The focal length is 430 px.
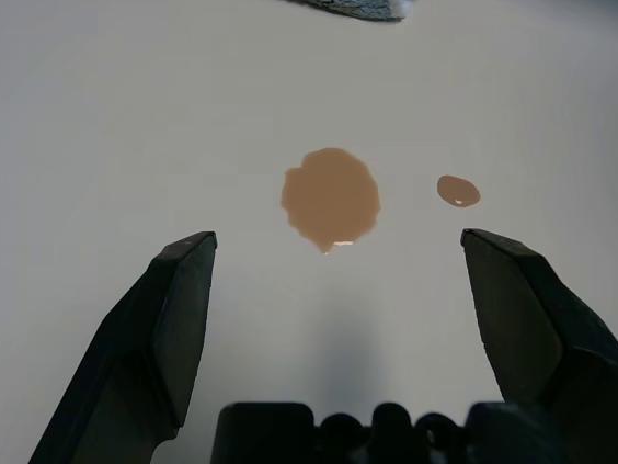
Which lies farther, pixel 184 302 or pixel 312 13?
pixel 312 13

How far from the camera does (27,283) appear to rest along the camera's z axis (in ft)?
0.694

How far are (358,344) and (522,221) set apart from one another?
0.412 feet

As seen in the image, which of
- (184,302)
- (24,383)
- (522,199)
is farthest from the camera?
(522,199)

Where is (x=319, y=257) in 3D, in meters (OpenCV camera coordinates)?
(0.006, 0.013, 0.232)

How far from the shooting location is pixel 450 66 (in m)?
0.317

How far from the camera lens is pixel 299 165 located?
0.261 metres

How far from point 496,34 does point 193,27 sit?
235 mm

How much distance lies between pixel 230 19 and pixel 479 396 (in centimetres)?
30.1

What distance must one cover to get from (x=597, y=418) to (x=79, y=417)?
8.2 cm

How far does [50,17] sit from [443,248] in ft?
1.037

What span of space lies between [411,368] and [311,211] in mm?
98

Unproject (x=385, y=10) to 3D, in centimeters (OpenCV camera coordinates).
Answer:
(5.8, -16.9, 32.7)

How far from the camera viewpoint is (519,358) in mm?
88

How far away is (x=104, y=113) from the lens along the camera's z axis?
269 mm

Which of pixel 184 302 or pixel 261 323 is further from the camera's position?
pixel 261 323

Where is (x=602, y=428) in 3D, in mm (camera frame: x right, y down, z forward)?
(47, 32, 70)

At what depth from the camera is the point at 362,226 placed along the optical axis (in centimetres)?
24.3

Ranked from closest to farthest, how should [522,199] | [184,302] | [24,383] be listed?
1. [184,302]
2. [24,383]
3. [522,199]

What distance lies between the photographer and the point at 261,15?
1.078 ft

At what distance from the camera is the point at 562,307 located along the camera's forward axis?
3.14 inches

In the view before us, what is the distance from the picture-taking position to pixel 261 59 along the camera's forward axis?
0.304 meters

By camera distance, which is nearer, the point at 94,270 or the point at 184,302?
the point at 184,302
